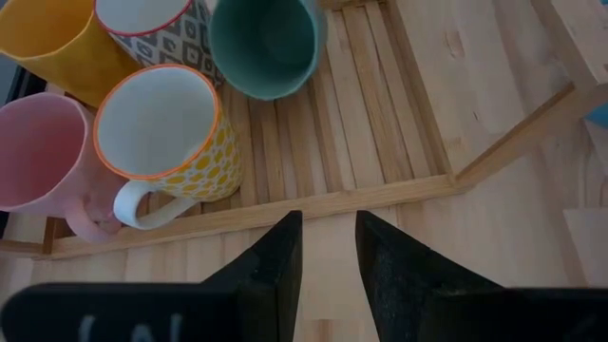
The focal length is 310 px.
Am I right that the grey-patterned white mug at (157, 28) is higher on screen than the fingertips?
yes
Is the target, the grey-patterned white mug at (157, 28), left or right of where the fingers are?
left
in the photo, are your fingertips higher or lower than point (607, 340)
higher
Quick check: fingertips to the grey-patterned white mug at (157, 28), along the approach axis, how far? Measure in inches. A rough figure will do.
around 6 in
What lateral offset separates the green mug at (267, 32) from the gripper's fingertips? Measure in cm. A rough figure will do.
5 cm left
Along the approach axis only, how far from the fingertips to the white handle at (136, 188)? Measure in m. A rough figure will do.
around 0.08 m
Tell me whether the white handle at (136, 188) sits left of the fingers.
yes
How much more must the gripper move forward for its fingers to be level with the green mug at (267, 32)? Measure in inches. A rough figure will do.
around 9 in
